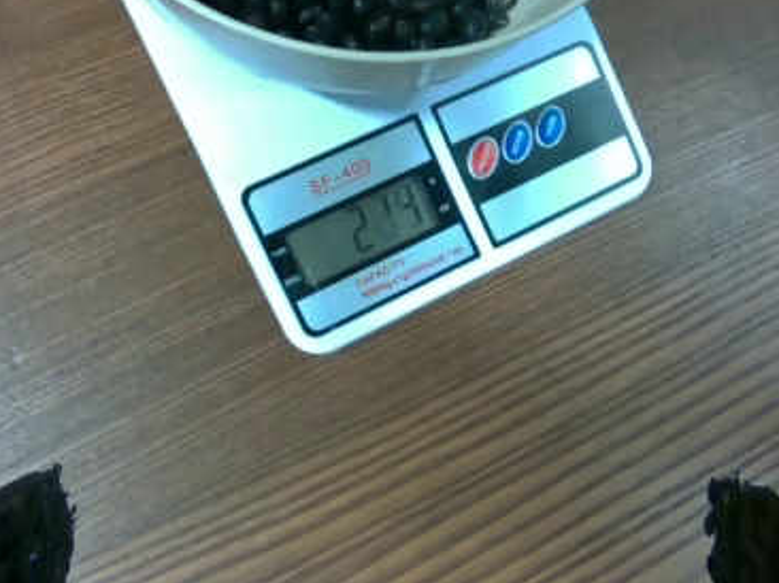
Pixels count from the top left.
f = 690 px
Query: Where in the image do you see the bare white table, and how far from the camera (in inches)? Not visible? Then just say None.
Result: None
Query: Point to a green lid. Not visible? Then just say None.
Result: None
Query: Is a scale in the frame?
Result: Yes.
